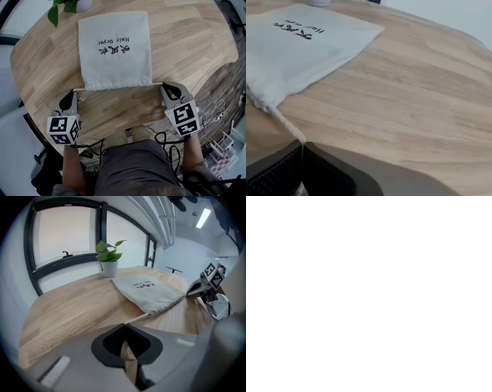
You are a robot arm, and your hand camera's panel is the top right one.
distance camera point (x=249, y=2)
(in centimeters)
28.8
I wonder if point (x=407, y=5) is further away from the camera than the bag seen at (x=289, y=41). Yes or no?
yes
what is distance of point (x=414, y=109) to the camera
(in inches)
7.2
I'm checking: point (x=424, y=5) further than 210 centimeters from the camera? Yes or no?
no
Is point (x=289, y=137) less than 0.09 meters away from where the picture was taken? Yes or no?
no
